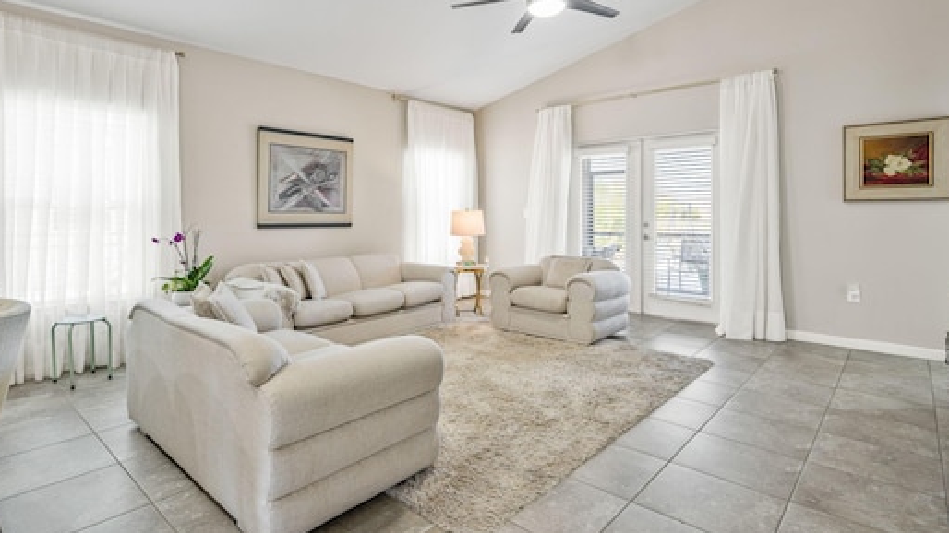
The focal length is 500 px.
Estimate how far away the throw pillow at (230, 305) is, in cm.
254.9
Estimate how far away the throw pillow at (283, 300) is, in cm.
386.3
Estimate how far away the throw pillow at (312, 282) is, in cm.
475.4
